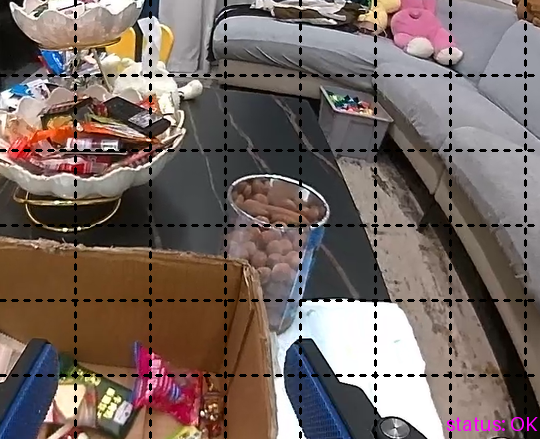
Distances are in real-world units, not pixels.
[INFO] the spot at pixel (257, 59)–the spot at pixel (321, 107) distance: 352 mm
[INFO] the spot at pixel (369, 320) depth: 465 mm
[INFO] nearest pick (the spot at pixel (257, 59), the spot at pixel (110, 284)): The spot at pixel (110, 284)
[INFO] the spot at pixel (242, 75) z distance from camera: 1821 mm
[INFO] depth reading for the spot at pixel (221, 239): 546 mm
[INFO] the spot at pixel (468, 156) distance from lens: 1069 mm
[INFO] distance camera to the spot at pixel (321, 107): 1797 mm
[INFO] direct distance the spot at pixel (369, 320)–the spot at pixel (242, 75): 1576 mm
